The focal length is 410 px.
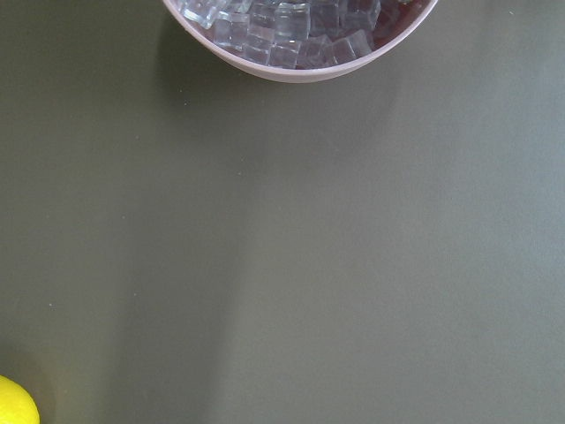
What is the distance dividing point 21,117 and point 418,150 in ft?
1.099

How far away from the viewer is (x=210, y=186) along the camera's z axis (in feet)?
1.122

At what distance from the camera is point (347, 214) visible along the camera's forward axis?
341 millimetres

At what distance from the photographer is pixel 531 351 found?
33.9 centimetres

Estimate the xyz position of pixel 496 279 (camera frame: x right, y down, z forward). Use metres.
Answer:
(0.177, 0.057, 0.340)

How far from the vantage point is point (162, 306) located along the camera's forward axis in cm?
34.1

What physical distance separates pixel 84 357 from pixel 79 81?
0.231m

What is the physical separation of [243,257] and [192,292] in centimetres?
5.2

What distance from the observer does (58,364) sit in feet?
1.118

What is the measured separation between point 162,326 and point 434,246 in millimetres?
237

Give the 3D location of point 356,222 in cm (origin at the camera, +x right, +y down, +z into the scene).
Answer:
(6.1, 1.0, 34.1)

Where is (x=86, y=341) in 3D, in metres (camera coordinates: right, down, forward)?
(-0.165, 0.109, 0.341)

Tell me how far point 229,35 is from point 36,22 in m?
0.182

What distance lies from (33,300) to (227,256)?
0.548 ft

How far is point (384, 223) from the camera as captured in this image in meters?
0.341

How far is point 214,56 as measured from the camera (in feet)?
1.126

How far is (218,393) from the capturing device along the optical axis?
340mm

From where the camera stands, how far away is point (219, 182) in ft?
1.122
